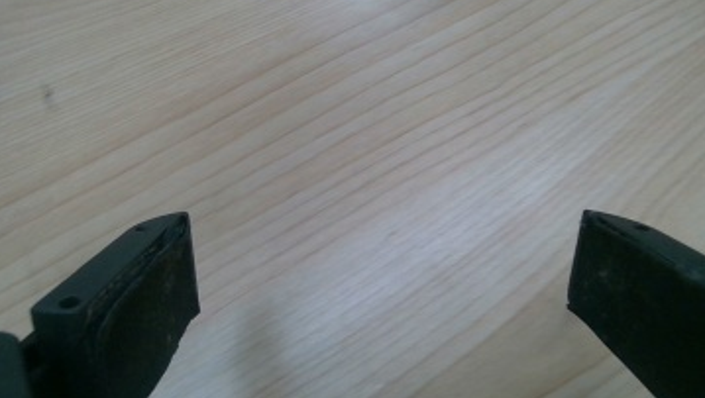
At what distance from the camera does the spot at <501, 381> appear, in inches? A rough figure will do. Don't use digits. Five inches
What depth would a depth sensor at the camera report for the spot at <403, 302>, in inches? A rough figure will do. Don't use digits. Five inches
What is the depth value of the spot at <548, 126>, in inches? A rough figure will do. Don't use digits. Six inches
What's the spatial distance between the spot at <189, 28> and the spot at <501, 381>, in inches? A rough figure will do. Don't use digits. Seven inches
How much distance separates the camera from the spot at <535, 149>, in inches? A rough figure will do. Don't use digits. Six inches
